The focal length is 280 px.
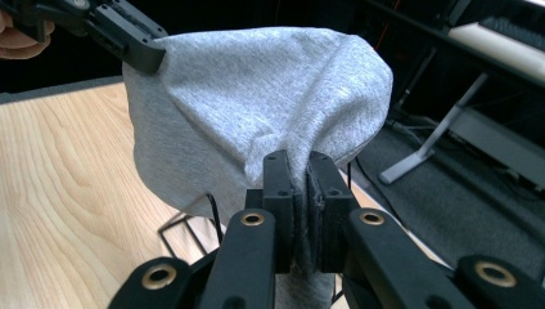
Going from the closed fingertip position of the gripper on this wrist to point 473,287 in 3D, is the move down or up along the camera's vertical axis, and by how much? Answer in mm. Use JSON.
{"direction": "down", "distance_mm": 19}

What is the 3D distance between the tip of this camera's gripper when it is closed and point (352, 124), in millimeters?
41

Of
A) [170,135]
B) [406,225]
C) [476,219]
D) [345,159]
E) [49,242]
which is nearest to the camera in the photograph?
[345,159]

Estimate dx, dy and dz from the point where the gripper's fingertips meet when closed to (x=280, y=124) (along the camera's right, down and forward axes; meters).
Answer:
(-0.004, -0.023, 0.045)

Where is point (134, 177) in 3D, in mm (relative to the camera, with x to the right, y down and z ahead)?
(-194, 32, 392)

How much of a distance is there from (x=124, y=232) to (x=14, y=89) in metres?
1.493

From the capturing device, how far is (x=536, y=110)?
1.401m

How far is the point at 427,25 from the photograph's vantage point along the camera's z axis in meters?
0.926

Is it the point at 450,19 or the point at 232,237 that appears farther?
the point at 450,19

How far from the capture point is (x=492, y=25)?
1.079 metres

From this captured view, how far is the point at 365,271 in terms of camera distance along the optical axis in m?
0.062

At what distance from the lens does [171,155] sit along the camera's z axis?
195 mm

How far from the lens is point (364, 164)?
1.511 m

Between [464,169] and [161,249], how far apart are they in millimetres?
1855

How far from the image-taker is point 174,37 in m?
0.166

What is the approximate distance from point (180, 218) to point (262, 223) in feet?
1.058

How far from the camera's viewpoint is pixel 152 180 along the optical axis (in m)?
0.219

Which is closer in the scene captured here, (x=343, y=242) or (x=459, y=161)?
(x=343, y=242)

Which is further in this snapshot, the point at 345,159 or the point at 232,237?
the point at 345,159

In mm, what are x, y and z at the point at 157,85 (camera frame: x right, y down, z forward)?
(-72, -43, 175)

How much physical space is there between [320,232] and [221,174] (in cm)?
11.1

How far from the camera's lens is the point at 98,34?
164mm

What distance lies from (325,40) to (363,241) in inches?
5.39

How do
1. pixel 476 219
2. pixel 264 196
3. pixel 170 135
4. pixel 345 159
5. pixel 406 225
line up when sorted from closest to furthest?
pixel 264 196
pixel 345 159
pixel 170 135
pixel 406 225
pixel 476 219

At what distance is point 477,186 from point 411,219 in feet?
1.949

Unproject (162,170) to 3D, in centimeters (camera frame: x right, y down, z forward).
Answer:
(-8.2, 1.2, 20.9)

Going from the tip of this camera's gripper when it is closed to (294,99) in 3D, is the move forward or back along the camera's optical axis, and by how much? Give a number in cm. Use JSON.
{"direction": "forward", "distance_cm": 5.0}
